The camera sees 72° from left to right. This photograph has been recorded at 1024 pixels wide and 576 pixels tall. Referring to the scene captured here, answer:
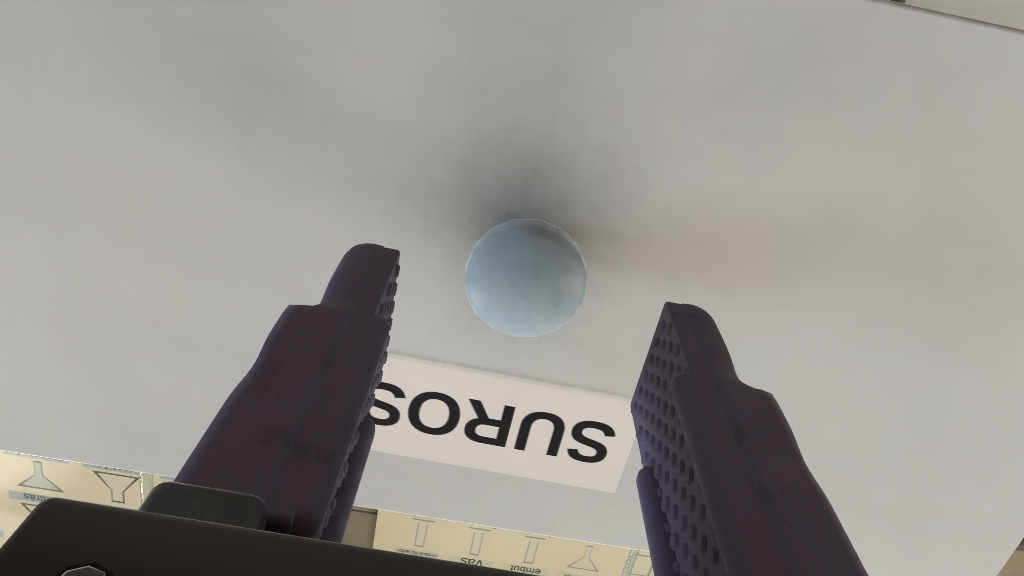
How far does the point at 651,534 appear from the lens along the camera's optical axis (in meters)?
0.121

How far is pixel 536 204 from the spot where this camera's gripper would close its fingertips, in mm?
58

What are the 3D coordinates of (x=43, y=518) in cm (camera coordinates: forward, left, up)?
(6.0, 4.0, -2.0)

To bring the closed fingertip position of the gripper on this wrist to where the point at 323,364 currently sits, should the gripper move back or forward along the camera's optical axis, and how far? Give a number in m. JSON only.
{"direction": "back", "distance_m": 0.050}

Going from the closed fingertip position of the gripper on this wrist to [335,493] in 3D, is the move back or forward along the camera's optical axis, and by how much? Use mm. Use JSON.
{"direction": "back", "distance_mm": 46}

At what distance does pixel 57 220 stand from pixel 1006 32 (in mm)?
262

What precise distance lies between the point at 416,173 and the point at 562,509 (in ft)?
0.432

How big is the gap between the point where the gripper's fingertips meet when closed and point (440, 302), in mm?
67

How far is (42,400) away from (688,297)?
0.699 ft

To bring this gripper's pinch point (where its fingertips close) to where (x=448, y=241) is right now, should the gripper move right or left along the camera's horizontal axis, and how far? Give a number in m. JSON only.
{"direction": "left", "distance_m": 0.021}

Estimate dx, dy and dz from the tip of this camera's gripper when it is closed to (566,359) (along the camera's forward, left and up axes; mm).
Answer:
(71, -15, -13)

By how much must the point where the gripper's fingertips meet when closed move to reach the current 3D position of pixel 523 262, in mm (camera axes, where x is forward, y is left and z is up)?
(20, -1, 16)

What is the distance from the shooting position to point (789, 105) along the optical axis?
18.8cm

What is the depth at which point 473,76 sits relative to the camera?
186 mm

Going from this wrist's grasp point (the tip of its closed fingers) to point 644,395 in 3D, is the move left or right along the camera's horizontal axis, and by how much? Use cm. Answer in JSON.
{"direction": "right", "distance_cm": 2.6}

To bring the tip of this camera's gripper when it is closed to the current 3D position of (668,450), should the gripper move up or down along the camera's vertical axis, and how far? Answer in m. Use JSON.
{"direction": "down", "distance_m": 0.020}

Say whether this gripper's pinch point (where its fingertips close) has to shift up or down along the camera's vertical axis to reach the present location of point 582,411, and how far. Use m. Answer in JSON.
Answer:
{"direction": "down", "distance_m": 0.031}

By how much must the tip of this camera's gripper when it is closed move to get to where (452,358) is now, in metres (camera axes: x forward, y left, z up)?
(0.072, 0.021, -0.013)

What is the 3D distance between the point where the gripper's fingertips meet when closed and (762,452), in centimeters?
6.1

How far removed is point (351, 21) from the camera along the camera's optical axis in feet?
0.590
